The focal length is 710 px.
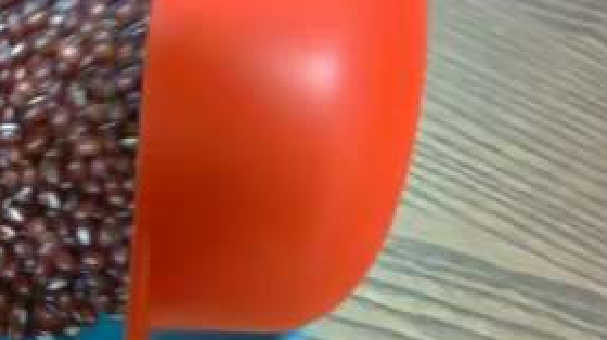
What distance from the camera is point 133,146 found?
0.19m

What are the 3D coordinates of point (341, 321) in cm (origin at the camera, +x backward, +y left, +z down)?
(-25.3, -1.3, 5.4)

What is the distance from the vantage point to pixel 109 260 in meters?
0.19

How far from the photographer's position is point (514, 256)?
270mm

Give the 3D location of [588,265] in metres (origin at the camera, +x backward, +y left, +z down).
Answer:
(-0.276, -0.099, 0.035)

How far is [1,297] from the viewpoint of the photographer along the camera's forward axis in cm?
17.7

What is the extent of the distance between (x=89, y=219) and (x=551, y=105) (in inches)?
6.82

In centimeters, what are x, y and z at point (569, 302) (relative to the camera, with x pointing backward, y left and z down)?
(-27.4, -9.2, 4.8)

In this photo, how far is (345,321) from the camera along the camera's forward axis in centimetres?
25.3

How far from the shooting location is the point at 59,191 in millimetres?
180

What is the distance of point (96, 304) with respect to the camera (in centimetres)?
18.7

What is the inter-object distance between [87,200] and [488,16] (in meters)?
0.16

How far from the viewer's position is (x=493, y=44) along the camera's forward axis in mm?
273

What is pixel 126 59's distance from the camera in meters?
0.19
